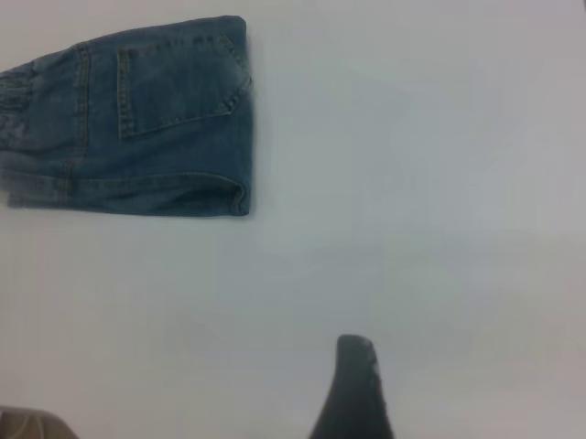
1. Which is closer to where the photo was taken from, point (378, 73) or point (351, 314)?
point (351, 314)
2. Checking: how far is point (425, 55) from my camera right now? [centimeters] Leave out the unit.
59.4
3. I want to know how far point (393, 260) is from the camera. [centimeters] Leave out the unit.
47.1
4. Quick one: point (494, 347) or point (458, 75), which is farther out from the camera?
point (458, 75)
